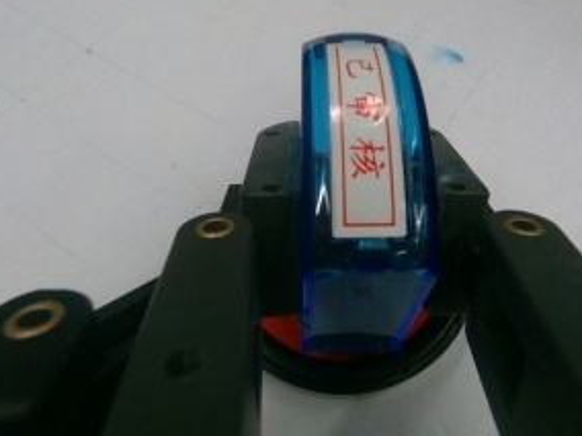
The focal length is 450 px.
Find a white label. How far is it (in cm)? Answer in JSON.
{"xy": [367, 185], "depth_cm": 7.5}
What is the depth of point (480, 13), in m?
0.181
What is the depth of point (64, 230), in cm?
13.3
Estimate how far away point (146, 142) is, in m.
0.149
